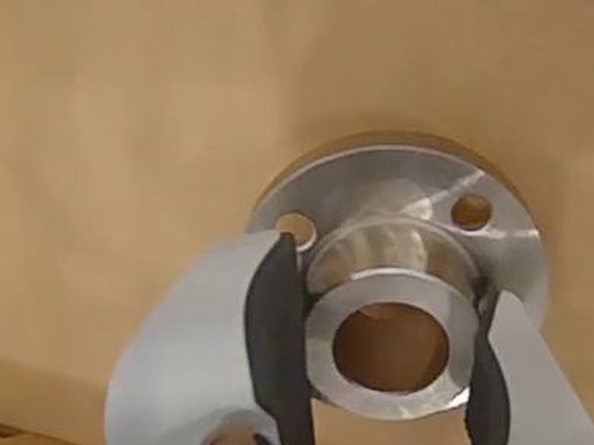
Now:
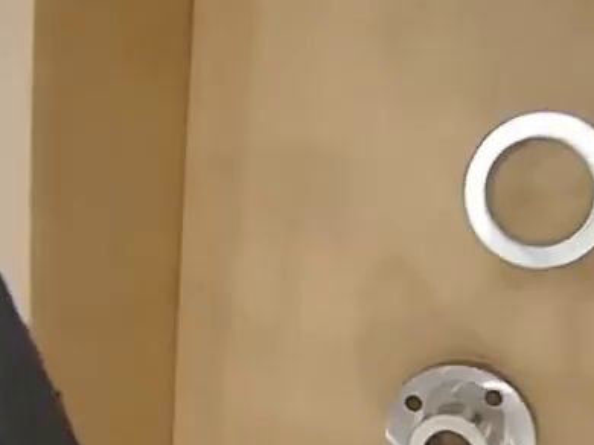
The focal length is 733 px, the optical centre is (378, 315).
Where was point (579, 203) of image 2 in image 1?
out of view
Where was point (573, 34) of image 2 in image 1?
out of view
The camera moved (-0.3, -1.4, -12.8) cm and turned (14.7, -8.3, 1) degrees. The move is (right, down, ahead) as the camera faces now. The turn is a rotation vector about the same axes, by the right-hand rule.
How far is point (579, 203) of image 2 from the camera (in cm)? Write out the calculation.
In image 1: out of view, so can't triangulate
Depth by eye: about 24.2 cm
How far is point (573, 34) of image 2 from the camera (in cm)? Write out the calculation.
In image 1: out of view, so can't triangulate
Depth by eye: about 23.2 cm
